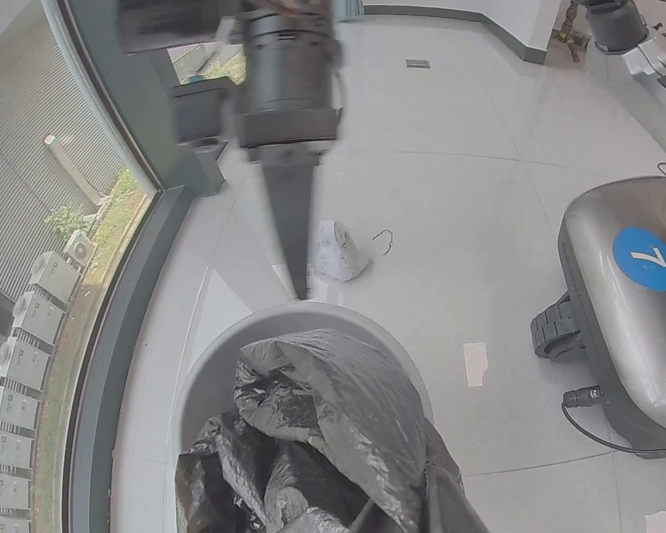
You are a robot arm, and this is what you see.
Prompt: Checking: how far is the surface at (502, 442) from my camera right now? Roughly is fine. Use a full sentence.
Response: The camera sees the surface at (502, 442) at a depth of 34 cm.

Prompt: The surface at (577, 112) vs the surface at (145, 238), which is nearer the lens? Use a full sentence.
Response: Between the surface at (145, 238) and the surface at (577, 112), the nearer to the camera turns out to be the surface at (145, 238).

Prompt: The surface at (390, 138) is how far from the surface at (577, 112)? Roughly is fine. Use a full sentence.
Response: The distance separating the surface at (577, 112) and the surface at (390, 138) is roughly 93 cm.

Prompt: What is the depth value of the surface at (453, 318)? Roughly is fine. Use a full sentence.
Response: The depth of the surface at (453, 318) is 49 cm.

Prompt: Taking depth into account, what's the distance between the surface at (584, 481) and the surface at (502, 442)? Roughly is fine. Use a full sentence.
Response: The Euclidean distance from the surface at (584, 481) to the surface at (502, 442) measures 17 cm.

